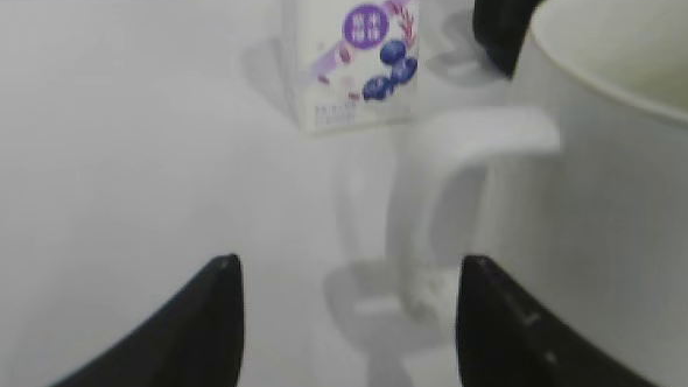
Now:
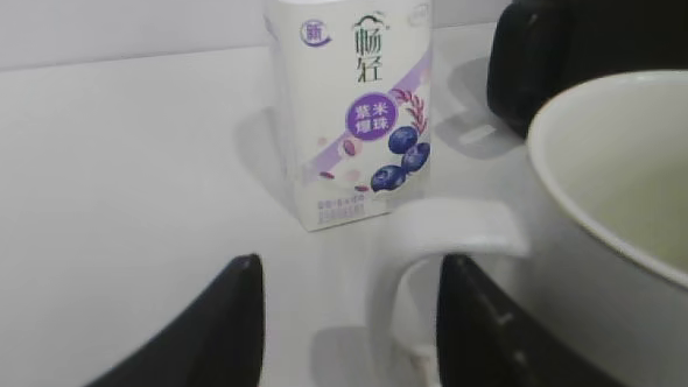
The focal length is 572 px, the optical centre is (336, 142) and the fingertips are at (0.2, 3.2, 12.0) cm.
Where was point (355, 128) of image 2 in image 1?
[350, 36]
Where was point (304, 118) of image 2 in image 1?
[306, 23]
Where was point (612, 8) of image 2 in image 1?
out of view
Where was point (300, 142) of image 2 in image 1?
[300, 46]
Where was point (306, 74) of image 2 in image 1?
out of view
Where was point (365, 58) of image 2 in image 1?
out of view
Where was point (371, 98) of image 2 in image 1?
[366, 8]
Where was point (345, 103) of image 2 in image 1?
[343, 11]
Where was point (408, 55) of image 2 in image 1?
out of view
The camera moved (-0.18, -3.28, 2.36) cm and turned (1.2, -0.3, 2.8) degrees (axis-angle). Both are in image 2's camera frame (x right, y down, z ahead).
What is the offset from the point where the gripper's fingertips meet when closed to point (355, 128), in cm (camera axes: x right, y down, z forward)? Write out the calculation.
Match in image 1: (350, 36)
Lens distortion: small
Without the rotation = (350, 36) rotated by (-1.2, 0.3, -2.8) degrees = (348, 48)
Parallax in y = 48 - 128 = -80 px
Pixels from centre = 48 - 142 = -94 px
Depth = (focal length × move down - pixels from centre × move ahead) / parallax = (572 × (-3.28) - (-94) × 2.36) / (-80) = (-1876.16 - (-221.84)) / (-80) = -1654.32 / (-80) = 20.7 cm
Right of the camera = (x - centre x) × depth / focal length = (355 - 336) × 20.7 / 572 = 0.7 cm
Down from the camera = (y - centre y) × depth / focal length = (128 - 142) × 20.7 / 572 = -0.5 cm
Offset = (right, down, depth) - fingertips = (0.7, -0.5, 20.7) - (0.2, 3.2, 12.0) = (0.5, -3.7, 8.7) cm
Between the fingers? no
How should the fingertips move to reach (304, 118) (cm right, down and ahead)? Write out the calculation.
Match in image 1: (306, 23)
Lens distortion: small
Without the rotation = (306, 23) rotated by (-1.2, 0.3, -2.8) degrees = (304, 37)
Parallax in y = 37 - 118 = -81 px
Pixels from centre = 37 - 142 = -105 px
Depth = (focal length × move down - pixels from centre × move ahead) / parallax = (572 × (-3.28) - (-105) × 2.36) / (-81) = (-1876.16 - (-247.8)) / (-81) = -1628.36 / (-81) = 20.1 cm
Right of the camera = (x - centre x) × depth / focal length = (304 - 336) × 20.1 / 572 = -1.1 cm
Down from the camera = (y - centre y) × depth / focal length = (118 - 142) × 20.1 / 572 = -0.8 cm
Offset = (right, down, depth) - fingertips = (-1.1, -0.8, 20.1) - (0.2, 3.2, 12.0) = (-1.3, -4.0, 8.1) cm
Between the fingers? no
